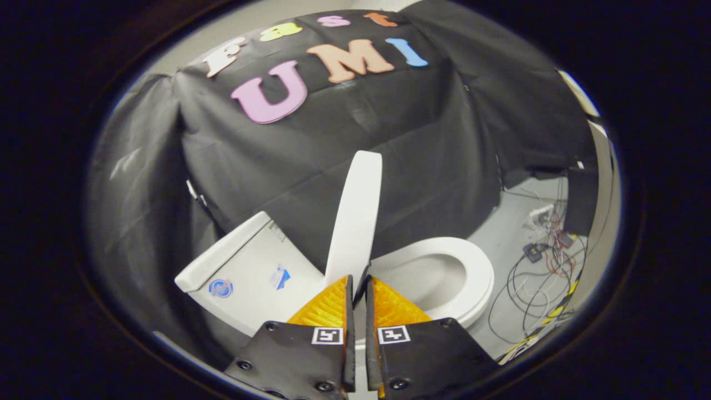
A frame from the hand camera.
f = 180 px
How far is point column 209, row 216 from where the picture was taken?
53.3 centimetres
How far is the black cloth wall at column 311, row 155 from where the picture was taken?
64.4 centimetres
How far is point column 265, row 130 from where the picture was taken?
57.6 centimetres
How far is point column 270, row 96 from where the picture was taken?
53.7 centimetres
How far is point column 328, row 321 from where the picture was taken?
8.1 centimetres
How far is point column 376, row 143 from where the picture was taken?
69.0 centimetres
